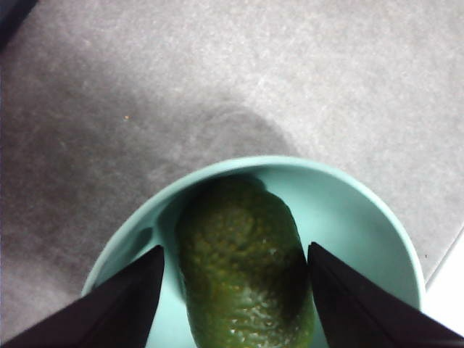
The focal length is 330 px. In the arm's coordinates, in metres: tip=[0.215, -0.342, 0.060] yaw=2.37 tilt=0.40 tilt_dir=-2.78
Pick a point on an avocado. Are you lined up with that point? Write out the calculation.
Avocado: at (243, 267)
Spot straight below the gripper: (240, 253)
Gap right in the picture ≈ -0.003 m
Gap up in the picture ≈ 0.000 m
Picture right, in the arm's axes = (cos(yaw), sin(yaw)) = (cos(2.37), sin(2.37)) = (-0.717, 0.697)
Picture up, in the arm's axes = (-sin(yaw), cos(yaw)) = (-0.697, -0.717)
Move = gap right * picture right + gap up * picture up = -0.003 * (-0.717, 0.697) + 0.000 * (-0.697, -0.717) = (0.002, -0.002) m
Goal = tip + move = (0.215, -0.342) + (0.002, -0.002) = (0.217, -0.344) m
Distance to move = sqrt(0.002^2 + (-0.002)^2) = 0.003 m
Lined up (within 0.02 m)? 0.003 < 0.02, so yes
